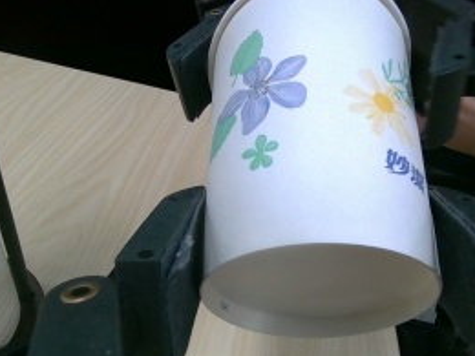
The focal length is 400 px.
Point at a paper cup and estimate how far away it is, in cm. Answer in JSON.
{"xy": [322, 269], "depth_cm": 7.2}
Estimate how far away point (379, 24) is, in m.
0.090
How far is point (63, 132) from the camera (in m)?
0.375
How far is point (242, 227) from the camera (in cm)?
7.1
